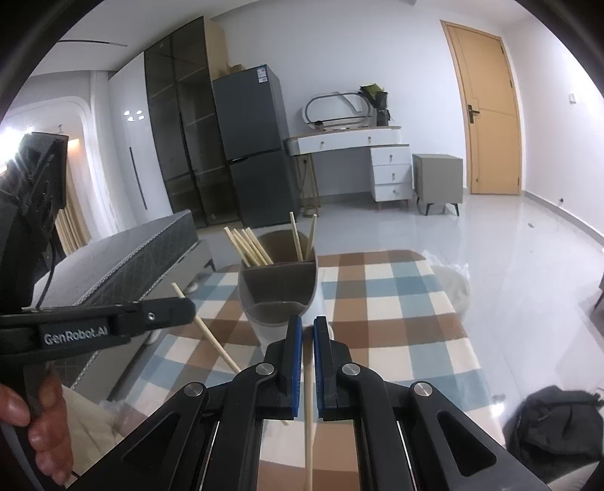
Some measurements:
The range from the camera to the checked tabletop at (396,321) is 14.7 in.
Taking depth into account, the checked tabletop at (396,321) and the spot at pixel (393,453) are 14.2 in apart.
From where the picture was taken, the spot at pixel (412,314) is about 14.9 in away.
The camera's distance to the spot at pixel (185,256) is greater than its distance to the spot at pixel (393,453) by 41.3 in.
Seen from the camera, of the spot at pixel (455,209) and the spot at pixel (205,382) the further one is the spot at pixel (455,209).
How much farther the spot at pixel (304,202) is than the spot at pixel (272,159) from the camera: 23.3 in.
